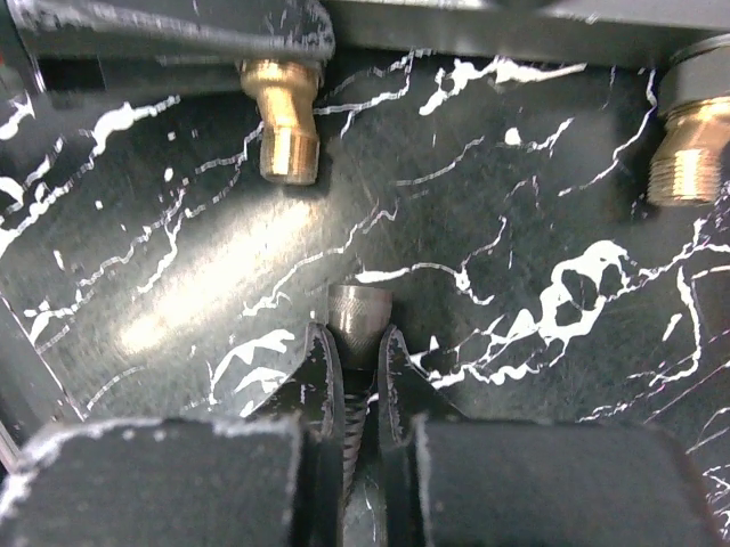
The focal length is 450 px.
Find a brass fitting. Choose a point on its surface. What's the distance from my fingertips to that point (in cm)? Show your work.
Where the fingertips would meet: pixel (364, 336), depth ≈ 14.9 cm
Brass fitting: pixel (686, 177), depth ≈ 14.1 cm
Forward = object depth − fingertip depth = 14.1 − 14.9 = -0.8 cm
Right of the fingertips ≈ 10.3 cm
Down from the fingertips ≈ -5.2 cm
Distance = √(forward² + right² + down²) = √((-0.8)² + 10.3² + (-5.2)²) = 11.6 cm
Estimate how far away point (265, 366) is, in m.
0.17
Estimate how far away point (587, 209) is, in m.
0.17
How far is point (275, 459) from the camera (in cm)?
4.4
